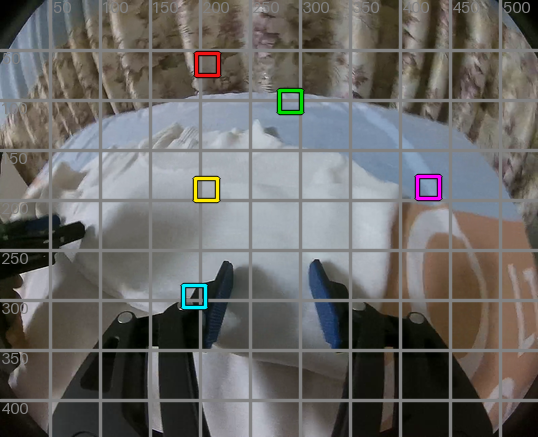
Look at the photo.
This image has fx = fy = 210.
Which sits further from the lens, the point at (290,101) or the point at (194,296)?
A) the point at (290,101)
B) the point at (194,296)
A
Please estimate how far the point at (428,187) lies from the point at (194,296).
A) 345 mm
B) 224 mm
B
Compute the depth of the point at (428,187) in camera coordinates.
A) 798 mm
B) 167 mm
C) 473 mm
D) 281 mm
B
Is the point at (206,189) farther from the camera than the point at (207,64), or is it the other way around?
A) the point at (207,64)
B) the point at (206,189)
A
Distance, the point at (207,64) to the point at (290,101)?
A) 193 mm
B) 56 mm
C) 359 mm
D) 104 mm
C
